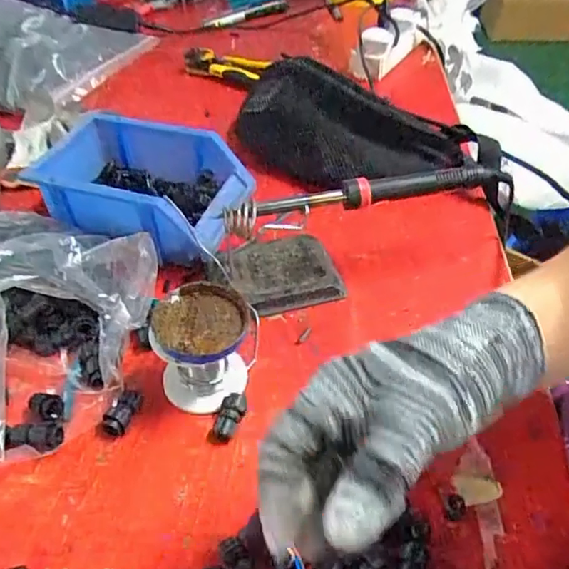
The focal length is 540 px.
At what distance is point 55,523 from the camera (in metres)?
0.344

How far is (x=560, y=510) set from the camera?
1.149ft

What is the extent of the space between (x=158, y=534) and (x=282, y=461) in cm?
16.5

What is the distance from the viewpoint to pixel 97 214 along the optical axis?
48.3cm

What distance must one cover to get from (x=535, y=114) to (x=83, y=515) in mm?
1392

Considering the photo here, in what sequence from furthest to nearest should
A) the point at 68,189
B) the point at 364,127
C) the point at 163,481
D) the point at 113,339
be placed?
the point at 364,127, the point at 68,189, the point at 113,339, the point at 163,481

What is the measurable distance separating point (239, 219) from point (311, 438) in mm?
245

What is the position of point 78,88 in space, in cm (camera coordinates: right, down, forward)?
(-28.4, -27.1, 74.9)

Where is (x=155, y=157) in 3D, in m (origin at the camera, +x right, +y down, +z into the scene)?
(-0.132, -0.130, 0.557)

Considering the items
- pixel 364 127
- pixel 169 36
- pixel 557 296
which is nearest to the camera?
pixel 557 296

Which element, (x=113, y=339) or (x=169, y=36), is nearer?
(x=113, y=339)

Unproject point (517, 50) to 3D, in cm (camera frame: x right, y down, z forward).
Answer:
(105.0, -105.2, 250.6)

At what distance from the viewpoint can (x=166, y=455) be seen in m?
0.375

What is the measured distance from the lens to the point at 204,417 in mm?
398

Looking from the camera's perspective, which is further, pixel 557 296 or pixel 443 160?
pixel 443 160

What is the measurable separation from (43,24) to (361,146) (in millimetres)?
540

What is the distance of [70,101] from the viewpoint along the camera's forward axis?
0.728 metres

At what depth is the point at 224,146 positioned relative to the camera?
52.9cm

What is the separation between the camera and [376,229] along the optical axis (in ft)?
1.790

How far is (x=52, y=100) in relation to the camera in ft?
2.292

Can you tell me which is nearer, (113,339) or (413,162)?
(113,339)

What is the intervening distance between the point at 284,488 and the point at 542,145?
145.5cm

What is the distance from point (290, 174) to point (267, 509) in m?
0.468
